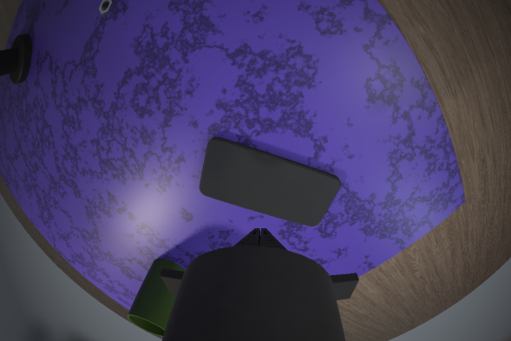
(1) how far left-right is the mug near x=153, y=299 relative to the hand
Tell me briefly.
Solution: Roughly 16.3cm left for the mug near x=153, y=299.
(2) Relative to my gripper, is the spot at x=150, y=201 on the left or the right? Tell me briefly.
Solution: Going by the photo, left.
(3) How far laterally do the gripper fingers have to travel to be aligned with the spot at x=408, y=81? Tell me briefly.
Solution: For the spot at x=408, y=81: 14.8cm right.
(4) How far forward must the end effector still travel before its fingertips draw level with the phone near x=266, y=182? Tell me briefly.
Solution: Approximately 8.0cm.
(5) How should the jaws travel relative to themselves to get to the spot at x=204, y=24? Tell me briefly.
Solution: 5.4cm left, 16.2cm up and 8.8cm forward, relative to the hand.
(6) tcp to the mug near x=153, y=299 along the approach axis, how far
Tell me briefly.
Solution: Around 1.5cm to go.
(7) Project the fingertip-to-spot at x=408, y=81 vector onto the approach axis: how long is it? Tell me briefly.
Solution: Approx. 8.4cm.
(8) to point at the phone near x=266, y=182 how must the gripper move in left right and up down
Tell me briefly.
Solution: Adjust 0.2cm right and 0.0cm up.
